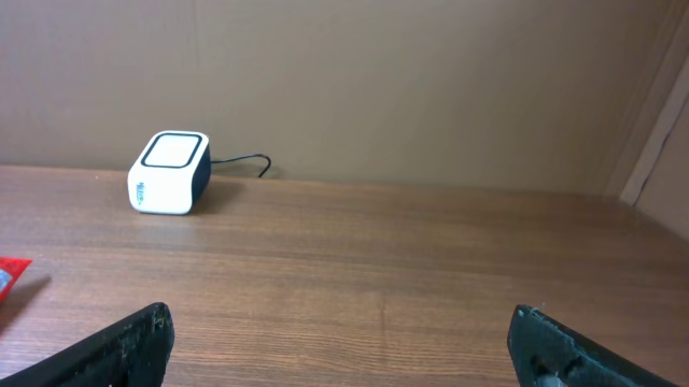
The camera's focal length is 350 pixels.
**Which way should the end effector shift to line up with the snack bag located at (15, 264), left or right?**
left

**How far ahead of the fingertips is the snack bag, measured along the gripper's pointing direction in cm?**
21 cm

